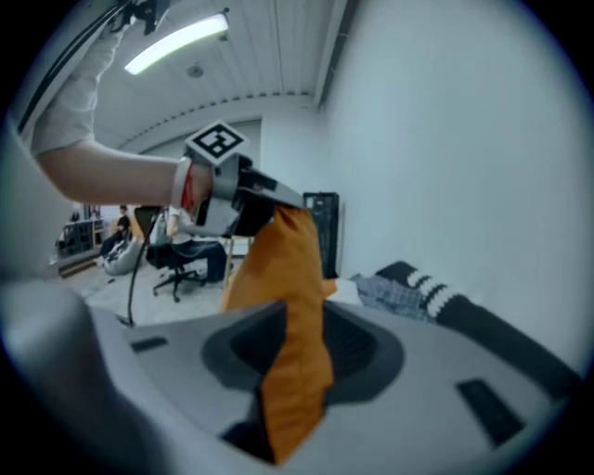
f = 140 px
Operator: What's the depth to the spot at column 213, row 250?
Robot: It's roughly 141.7 centimetres from the lens.
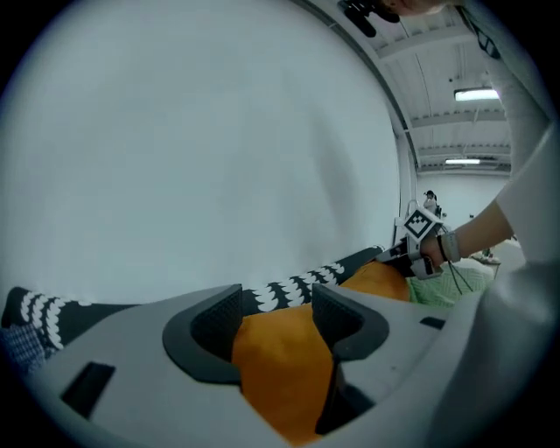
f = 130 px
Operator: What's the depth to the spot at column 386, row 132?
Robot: It's roughly 88.4 centimetres from the lens.
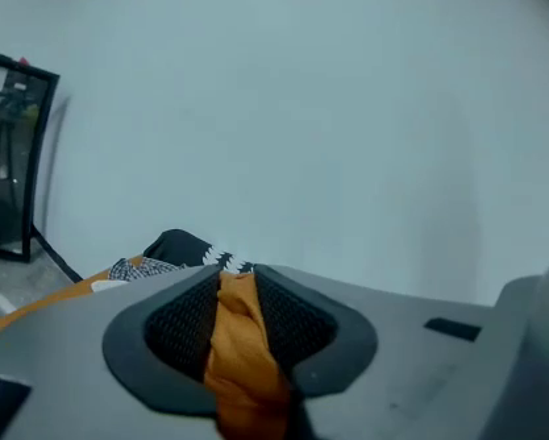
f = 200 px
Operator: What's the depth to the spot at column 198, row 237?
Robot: It's roughly 60.4 centimetres from the lens.
